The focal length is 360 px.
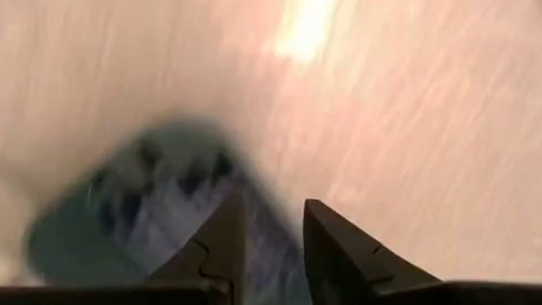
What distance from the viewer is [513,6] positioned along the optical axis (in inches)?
8.38

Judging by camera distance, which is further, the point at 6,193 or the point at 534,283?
the point at 534,283

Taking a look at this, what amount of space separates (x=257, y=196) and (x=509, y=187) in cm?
16.7

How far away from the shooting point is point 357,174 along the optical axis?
218 millimetres

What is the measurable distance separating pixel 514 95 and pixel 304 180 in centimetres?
13.8

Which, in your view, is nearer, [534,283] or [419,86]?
[419,86]

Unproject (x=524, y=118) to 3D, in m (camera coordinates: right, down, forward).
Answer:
(0.156, -0.021, 0.235)

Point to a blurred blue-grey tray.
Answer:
(154,202)

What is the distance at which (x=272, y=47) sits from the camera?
7.42 inches

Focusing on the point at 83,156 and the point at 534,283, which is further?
the point at 534,283

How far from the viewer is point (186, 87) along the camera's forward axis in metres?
0.18

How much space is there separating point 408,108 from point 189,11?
0.437ft

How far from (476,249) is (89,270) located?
0.818 ft

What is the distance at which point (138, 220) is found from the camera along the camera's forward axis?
0.653 ft

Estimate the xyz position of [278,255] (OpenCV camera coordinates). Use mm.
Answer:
(4, 62, 218)

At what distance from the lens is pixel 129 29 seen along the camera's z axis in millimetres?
170

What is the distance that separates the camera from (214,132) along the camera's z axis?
191 millimetres

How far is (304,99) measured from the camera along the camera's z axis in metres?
0.20
